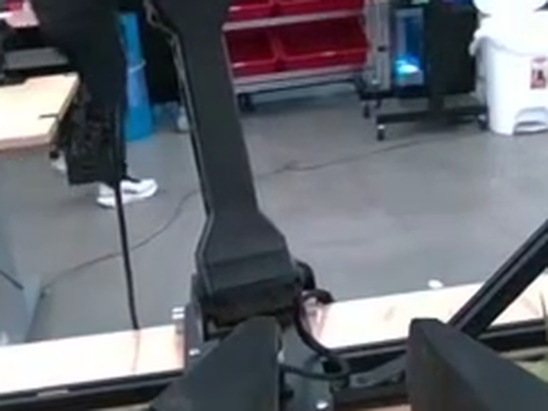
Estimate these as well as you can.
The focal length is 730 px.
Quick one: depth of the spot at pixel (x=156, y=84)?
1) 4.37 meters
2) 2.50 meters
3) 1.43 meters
1)
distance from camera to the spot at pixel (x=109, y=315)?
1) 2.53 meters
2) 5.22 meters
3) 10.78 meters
1)
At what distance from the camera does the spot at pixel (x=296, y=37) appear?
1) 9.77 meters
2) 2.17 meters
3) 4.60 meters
3)
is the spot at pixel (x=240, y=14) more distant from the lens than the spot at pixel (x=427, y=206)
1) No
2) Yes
2)
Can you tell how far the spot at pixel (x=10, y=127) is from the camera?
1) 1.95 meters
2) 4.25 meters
1)
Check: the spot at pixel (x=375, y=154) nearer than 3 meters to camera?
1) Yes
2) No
2)
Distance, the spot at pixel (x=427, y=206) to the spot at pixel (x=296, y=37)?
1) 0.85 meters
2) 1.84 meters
2)
